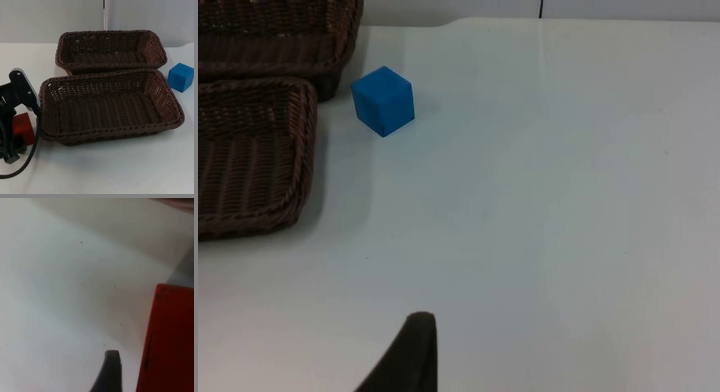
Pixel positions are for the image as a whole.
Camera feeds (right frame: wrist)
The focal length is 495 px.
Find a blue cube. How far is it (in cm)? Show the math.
Location: (384, 100)
Edge pixels: (368, 73), (400, 127)
Span in pixels = √((400 − 368)² + (127 − 73)²) = 63 px
Physical span ≈ 6.8 cm
Distance = focal length × physical span / span in pixels = 495 × 6.8 / 63 = 53.4 cm
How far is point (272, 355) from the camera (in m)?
0.404
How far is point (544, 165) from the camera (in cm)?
53.9
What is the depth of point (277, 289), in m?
0.443
